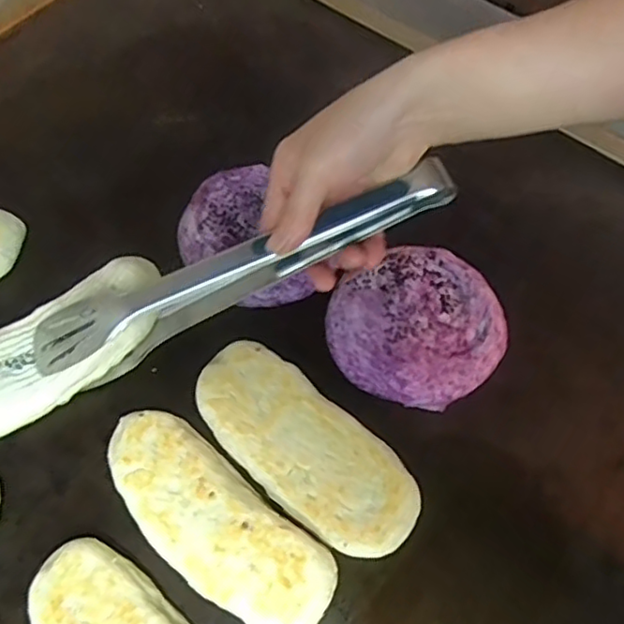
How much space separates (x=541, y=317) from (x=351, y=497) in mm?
189

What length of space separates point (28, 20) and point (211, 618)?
0.54 meters

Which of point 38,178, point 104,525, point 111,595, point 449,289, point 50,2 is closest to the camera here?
point 111,595

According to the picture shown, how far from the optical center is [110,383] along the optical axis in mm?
415

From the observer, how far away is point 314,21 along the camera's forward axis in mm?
592

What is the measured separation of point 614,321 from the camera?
0.44m

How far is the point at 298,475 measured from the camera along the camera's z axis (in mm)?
369

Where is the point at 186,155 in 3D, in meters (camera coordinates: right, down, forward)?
(-0.099, -0.125, 0.504)

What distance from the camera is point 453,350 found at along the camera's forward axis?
41.0 cm

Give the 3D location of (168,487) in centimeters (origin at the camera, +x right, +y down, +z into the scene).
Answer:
(-8.2, 10.0, 36.3)

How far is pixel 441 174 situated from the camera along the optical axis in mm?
381

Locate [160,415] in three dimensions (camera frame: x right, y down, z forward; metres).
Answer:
(-0.091, 0.062, 0.380)

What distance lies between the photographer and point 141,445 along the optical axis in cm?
37.1

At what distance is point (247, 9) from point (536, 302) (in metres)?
0.38

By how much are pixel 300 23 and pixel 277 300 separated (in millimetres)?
303

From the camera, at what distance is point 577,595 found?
361 mm

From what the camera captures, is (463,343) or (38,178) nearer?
(463,343)

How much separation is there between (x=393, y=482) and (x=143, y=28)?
0.46m

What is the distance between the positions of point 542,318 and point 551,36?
0.656ft

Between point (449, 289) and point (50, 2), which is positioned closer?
point (449, 289)

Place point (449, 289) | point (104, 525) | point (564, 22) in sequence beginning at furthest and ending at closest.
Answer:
point (449, 289) > point (104, 525) > point (564, 22)

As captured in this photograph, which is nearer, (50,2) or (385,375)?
(385,375)

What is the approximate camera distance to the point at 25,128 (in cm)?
51.5
